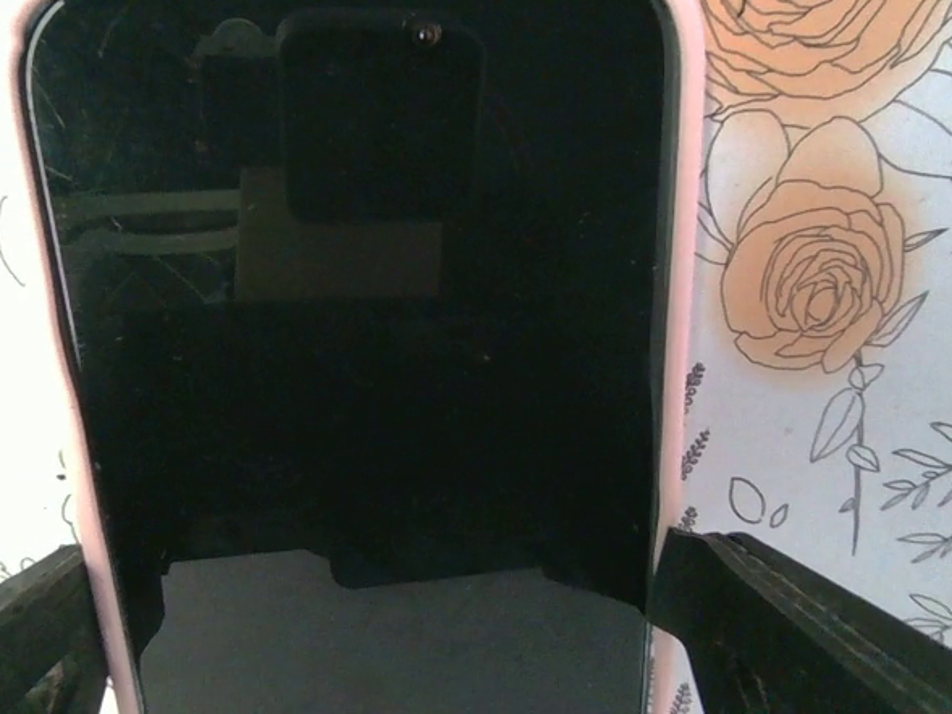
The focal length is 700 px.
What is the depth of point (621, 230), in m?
0.086
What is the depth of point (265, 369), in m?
0.088
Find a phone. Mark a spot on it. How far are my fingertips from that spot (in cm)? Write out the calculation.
Where the fingertips would meet: pixel (409, 579), depth ≈ 9.5 cm
Phone: pixel (366, 144), depth ≈ 8.1 cm
Ahead = object depth - fingertip depth = 8.1 - 9.5 = -1.4 cm
Right of the fingertips ≈ -0.5 cm
Down from the fingertips ≈ -5.6 cm
Total distance = √(ahead² + right² + down²) = √((-1.4)² + (-0.5)² + (-5.6)²) = 5.8 cm
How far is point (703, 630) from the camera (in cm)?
9.5
